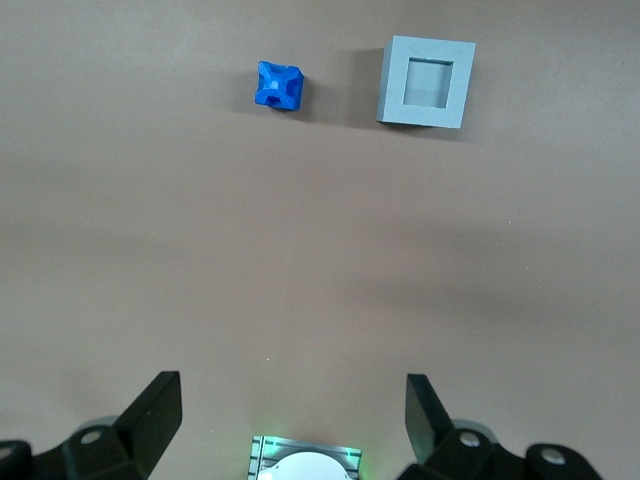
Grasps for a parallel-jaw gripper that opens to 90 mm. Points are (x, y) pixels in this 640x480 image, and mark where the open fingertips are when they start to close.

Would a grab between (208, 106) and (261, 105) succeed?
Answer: No

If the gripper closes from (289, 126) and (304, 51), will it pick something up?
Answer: Yes

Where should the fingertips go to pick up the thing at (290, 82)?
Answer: [[251, 82], [307, 91]]

